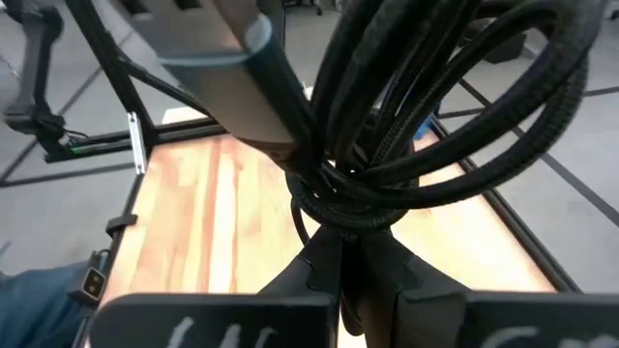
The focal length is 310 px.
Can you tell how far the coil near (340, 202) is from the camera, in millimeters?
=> 85 mm, roughly.
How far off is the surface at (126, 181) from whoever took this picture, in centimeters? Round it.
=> 203 cm from the camera.
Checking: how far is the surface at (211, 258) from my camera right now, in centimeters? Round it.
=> It's roughly 56 cm from the lens.
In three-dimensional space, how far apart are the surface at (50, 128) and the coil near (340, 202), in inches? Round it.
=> About 37 in, straight-line.
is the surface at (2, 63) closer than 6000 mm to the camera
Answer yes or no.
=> Yes.
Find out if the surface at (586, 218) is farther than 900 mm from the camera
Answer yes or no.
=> Yes.
